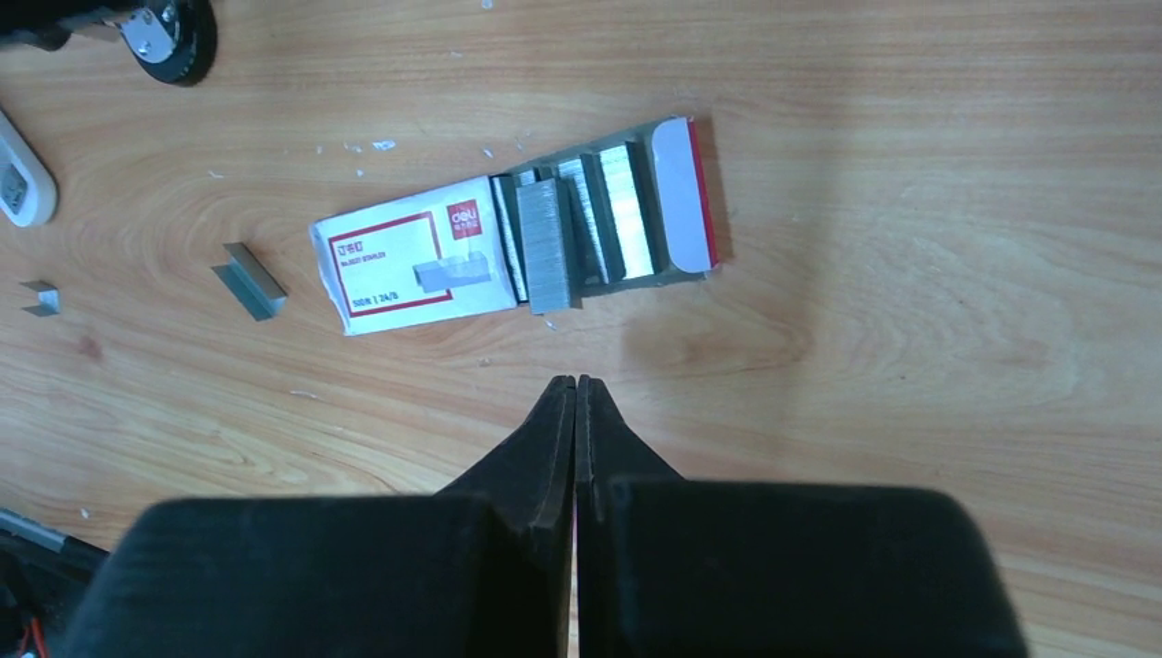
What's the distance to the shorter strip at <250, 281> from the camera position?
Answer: 21.9 centimetres
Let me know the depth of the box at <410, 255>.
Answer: 17.8 centimetres
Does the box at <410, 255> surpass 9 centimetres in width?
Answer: no
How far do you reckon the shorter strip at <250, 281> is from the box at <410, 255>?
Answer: 8.3 centimetres
